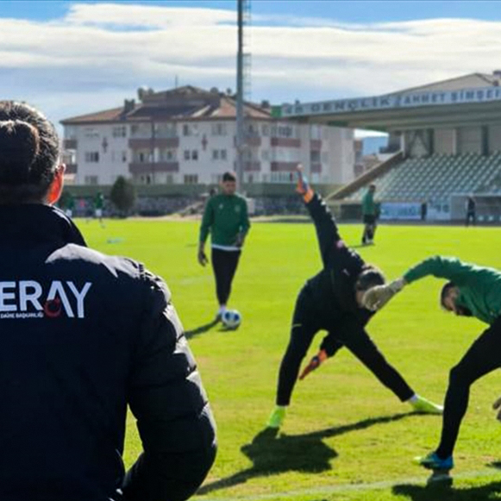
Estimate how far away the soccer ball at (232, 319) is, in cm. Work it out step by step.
Edges: (221, 319), (241, 319)
Actual span ≈ 27.2 cm
Apparent span = 241 - 221 = 20 px
Focal length ≈ 1110 px
Distance = focal length * actual span / apparent span = 1110 * 27.2 / 20 = 1509.6 cm
